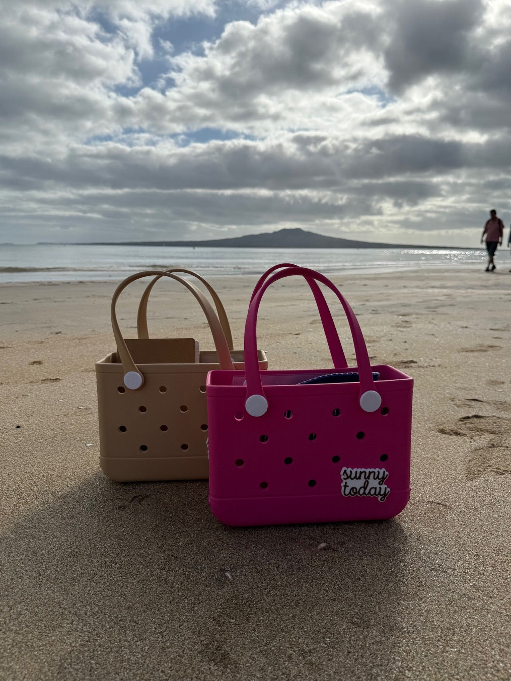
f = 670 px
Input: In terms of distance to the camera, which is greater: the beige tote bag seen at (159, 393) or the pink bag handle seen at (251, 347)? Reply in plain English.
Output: The beige tote bag, I'd say.
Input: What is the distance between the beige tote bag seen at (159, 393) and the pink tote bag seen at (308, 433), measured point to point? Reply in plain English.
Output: Approximately 283 millimetres.
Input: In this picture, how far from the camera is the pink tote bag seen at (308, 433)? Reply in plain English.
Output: Around 1010 millimetres.
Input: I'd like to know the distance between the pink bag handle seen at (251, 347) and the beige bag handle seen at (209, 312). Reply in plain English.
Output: roughly 175 millimetres
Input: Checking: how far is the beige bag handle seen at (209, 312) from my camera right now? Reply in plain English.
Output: It's roughly 1133 millimetres from the lens.
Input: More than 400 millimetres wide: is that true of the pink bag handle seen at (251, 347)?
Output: No
